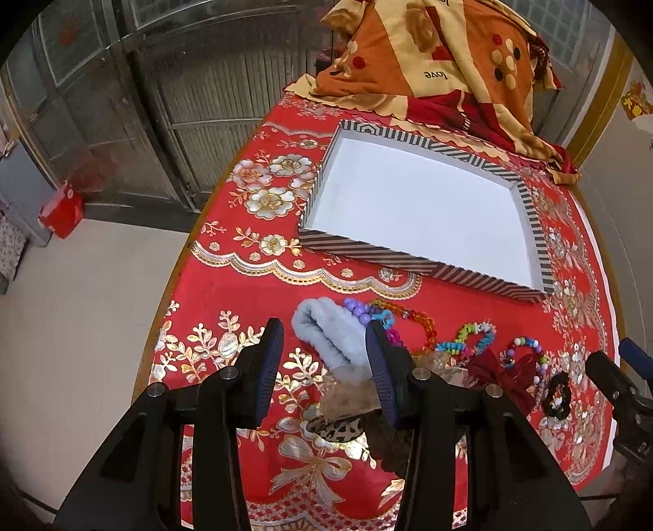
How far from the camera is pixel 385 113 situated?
0.42 meters

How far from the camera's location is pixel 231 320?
23.8 centimetres

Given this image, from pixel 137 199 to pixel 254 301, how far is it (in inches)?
62.81

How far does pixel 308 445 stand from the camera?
0.606ft

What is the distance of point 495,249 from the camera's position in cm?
28.4

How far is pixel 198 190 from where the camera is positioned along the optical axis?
1199 mm

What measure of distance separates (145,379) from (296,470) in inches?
6.93

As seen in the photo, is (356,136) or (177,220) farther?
(177,220)

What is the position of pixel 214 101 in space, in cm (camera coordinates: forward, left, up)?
(72.7, 40.6, 61.5)

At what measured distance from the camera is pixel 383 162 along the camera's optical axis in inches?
13.73

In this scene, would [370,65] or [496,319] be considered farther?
[370,65]

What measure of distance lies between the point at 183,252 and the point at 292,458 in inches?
9.97

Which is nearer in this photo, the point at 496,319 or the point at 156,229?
the point at 496,319

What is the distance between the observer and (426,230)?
0.29 m

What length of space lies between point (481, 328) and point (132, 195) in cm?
180.1

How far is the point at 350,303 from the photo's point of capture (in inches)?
8.56

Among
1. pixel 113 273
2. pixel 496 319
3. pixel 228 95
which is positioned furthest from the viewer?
pixel 113 273

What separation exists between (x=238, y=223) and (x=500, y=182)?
0.43 m

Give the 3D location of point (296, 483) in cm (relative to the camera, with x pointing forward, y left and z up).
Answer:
(16.6, 2.4, -19.6)

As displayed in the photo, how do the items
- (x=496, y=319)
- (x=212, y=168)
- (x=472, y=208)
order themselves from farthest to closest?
(x=212, y=168), (x=472, y=208), (x=496, y=319)

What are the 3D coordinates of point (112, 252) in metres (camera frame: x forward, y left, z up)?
(1.201, 1.367, 0.094)

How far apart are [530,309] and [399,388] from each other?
303 mm

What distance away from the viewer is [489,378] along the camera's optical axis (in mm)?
191
